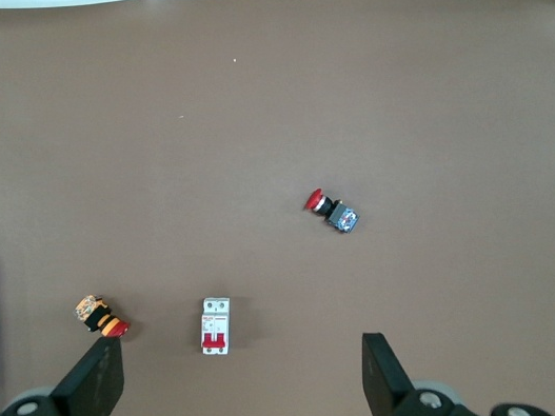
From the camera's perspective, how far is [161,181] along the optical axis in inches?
25.23

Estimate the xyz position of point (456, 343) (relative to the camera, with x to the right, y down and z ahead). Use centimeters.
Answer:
(28.4, 21.5, 65.7)

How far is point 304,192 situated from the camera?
0.654 m

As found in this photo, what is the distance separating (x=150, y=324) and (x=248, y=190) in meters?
0.257

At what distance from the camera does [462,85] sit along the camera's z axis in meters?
0.680

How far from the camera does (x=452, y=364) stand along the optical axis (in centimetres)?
65.5

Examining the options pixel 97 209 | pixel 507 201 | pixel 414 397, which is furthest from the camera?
pixel 507 201

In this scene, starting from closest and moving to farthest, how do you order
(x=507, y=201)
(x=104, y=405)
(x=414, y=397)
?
1. (x=414, y=397)
2. (x=104, y=405)
3. (x=507, y=201)

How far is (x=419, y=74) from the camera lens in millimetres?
676

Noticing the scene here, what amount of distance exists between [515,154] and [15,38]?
84.4 centimetres

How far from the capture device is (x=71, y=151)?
2.080 ft

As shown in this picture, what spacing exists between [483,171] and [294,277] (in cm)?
35.8

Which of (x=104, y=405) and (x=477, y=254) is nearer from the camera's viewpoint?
(x=104, y=405)

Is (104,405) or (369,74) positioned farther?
(369,74)

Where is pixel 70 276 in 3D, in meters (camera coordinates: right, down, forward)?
(-0.321, 0.106, 0.624)

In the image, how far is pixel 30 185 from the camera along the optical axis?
62.7 centimetres

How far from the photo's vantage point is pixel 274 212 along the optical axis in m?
0.650

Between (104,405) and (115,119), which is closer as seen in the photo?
(104,405)

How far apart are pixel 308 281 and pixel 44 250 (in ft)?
1.355

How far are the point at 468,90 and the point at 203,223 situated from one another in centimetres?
49.1

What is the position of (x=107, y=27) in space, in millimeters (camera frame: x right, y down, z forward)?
(-278, -295, 648)

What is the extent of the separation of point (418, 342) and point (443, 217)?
203 millimetres

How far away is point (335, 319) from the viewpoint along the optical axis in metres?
0.647
